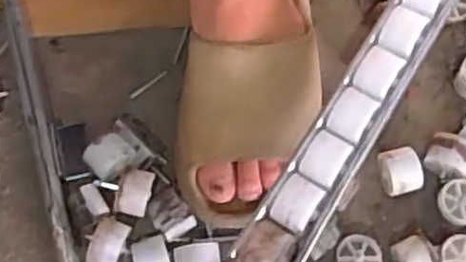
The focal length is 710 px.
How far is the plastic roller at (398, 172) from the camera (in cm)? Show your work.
Edges: (395, 148), (407, 194)
Physical size ≈ 3.7 cm
Size in pixels = √((407 - 395)² + (194 - 148)²) = 48 px
Distance from the camera = focal length × physical size / size in pixels = 710 × 3.7 / 48 = 54.7 cm
